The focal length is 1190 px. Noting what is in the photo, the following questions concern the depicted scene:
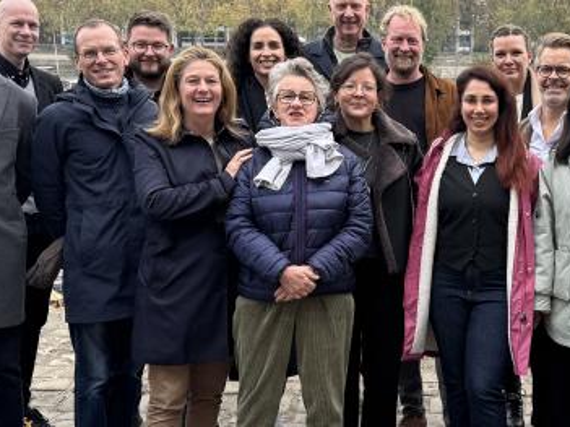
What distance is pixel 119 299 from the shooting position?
4.42m

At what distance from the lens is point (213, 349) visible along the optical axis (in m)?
4.40

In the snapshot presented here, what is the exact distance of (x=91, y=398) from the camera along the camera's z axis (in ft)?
14.8

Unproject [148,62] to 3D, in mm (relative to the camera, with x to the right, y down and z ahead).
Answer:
(-557, -627, 5076)

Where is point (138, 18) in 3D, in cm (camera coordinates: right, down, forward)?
(-60, -81, 512)

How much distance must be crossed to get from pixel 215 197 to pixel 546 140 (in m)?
1.31

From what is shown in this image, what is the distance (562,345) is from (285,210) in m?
1.08

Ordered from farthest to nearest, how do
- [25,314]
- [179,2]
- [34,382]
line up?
[179,2] > [34,382] > [25,314]

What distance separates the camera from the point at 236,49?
5281mm

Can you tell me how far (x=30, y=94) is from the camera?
4.69m

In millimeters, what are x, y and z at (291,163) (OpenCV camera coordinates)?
(25, -174, 4154)

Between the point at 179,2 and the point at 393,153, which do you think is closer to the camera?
the point at 393,153

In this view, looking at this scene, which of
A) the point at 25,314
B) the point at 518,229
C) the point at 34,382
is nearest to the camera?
the point at 518,229

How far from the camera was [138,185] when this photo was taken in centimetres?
424

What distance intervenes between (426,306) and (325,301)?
36 centimetres

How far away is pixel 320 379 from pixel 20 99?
1512mm

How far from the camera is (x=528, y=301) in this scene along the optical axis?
4.05 meters

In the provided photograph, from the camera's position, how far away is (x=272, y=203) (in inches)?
163

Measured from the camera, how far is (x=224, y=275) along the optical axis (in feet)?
14.4

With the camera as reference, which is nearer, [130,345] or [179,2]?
[130,345]

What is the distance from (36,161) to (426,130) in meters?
1.69

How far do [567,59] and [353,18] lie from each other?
4.05 ft

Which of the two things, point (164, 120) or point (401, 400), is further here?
point (401, 400)
